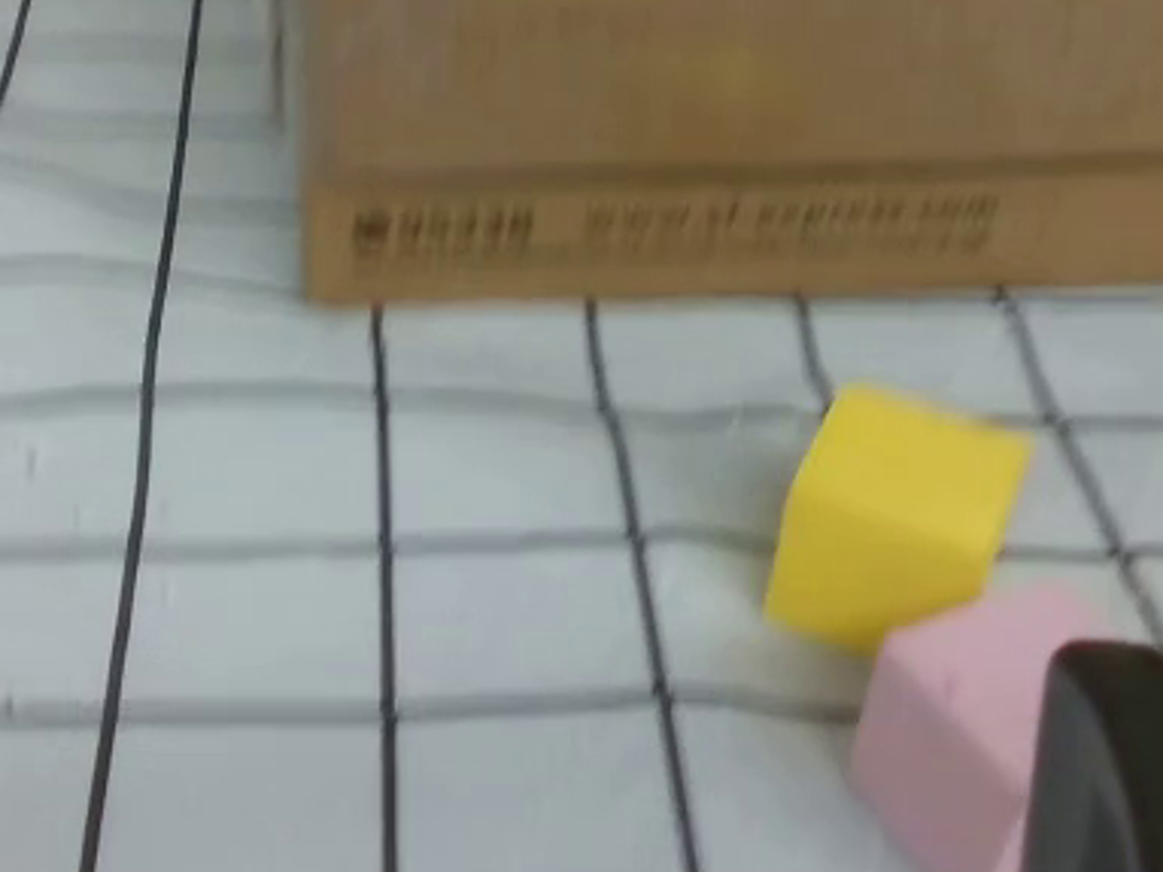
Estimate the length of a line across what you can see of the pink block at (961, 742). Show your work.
Real span ≈ 4.8 cm
Edge pixels: (917, 864), (1018, 587)
Span in pixels = √((1018 - 917)² + (864 - 587)²) = 295 px
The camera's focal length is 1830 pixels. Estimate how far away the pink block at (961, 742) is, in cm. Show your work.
Depth = focal length · real span / span in pixels = 1830 · 4.8 / 295 = 29.8 cm
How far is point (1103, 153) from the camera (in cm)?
40.1
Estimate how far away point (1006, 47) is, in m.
0.380
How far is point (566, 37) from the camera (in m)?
0.367
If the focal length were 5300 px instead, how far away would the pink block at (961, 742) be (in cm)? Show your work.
Depth = focal length · real span / span in pixels = 5300 · 4.8 / 295 = 86.2 cm
